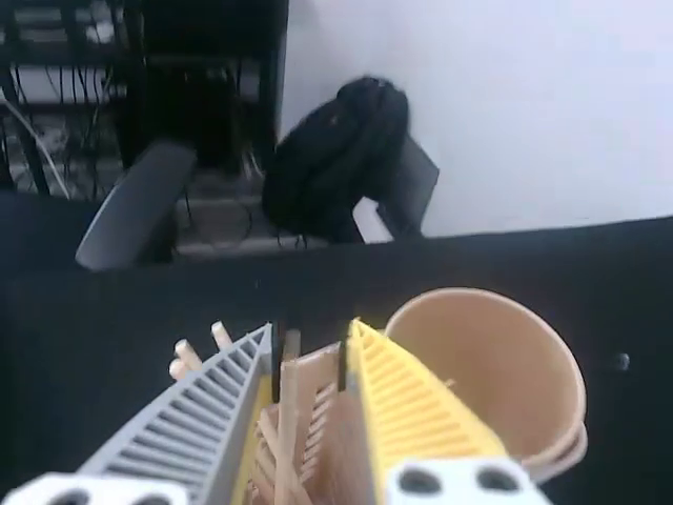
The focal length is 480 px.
The camera depth at pixel (566, 27) is 595 millimetres.
The camera depth at pixel (430, 36) is 819 millimetres.
The camera depth at pixel (449, 245) is 484 millimetres.
The camera depth at pixel (76, 53) is 1082 millimetres.
The camera depth at pixel (595, 202) is 613 millimetres.
